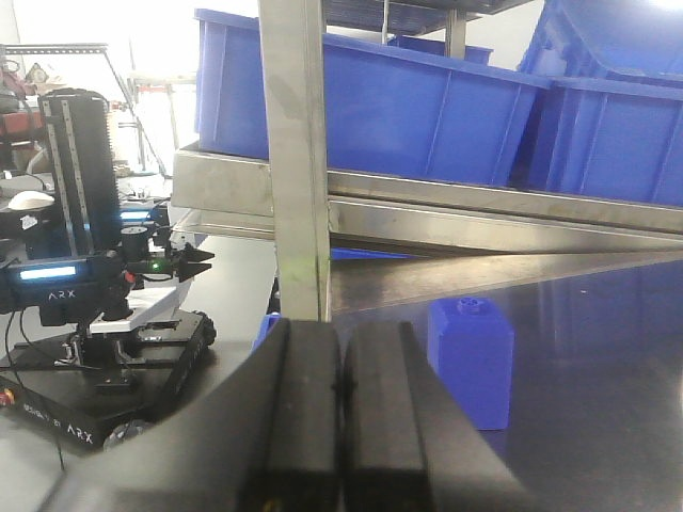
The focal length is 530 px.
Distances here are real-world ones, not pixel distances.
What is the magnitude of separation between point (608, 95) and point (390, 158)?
273 millimetres

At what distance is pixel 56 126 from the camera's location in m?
1.169

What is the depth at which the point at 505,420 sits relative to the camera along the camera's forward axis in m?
0.324

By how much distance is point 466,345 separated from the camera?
31.0cm

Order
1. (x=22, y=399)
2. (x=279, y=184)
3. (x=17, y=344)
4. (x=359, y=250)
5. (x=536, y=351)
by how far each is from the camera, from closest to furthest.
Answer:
(x=536, y=351) → (x=279, y=184) → (x=359, y=250) → (x=22, y=399) → (x=17, y=344)

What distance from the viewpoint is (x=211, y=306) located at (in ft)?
6.820

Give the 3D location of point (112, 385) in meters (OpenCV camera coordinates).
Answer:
(-0.536, 0.383, 1.324)

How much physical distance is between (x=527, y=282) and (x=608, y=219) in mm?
198

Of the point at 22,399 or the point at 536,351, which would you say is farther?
the point at 22,399

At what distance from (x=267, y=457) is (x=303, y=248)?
538 millimetres

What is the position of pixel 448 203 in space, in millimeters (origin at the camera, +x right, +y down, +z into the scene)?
(150, -36, 653)

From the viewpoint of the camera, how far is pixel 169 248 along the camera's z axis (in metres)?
1.262

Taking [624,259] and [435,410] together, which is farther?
[624,259]

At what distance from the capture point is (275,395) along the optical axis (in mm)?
85

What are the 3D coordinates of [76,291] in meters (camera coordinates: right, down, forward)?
(-0.570, 0.135, 1.204)

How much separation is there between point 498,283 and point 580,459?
25.6 cm

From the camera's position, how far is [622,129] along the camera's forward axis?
25.95 inches

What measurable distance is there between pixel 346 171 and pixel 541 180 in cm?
28.0

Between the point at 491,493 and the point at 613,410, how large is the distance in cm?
33.9

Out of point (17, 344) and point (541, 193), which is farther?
point (17, 344)

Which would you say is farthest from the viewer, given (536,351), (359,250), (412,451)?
(359,250)

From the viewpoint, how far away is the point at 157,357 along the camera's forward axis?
4.841 feet

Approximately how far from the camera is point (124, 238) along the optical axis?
1192mm
